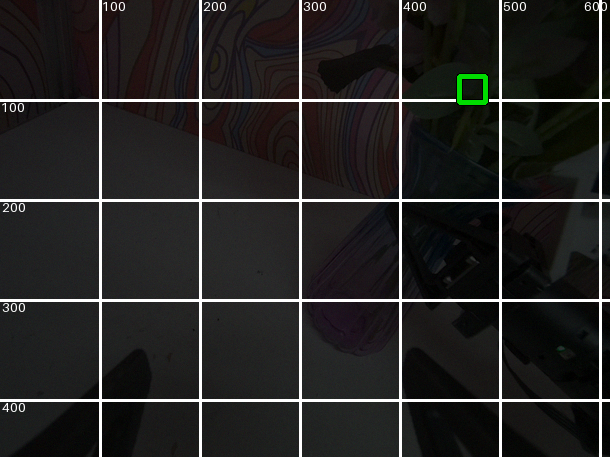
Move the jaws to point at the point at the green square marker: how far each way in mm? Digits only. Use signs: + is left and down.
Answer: -130, -77
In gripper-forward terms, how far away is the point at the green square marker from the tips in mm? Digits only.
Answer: 127
